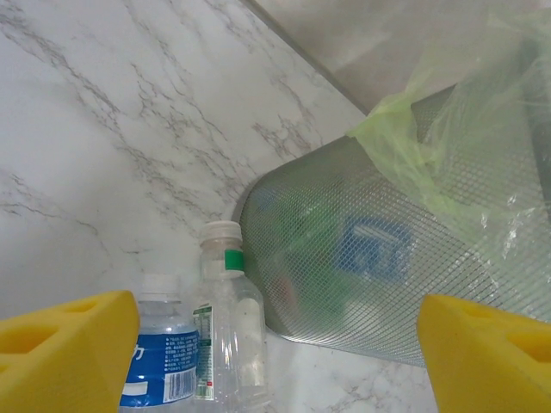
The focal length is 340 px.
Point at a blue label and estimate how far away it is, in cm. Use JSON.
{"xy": [161, 378], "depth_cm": 22.8}
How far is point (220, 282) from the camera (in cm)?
30.0
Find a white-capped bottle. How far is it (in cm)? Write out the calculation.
Location: (228, 316)
Opposite edges: (194, 317), (263, 316)
Size in the image = √((263 - 194)² + (317 - 316)²) = 69 px
Actual size ≈ 6.2 cm
Distance = focal length · actual size / size in the image = 340 · 6.2 / 69 = 30.6 cm
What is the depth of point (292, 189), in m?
0.310
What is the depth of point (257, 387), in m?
0.278
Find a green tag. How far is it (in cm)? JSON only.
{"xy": [232, 257], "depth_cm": 31.0}
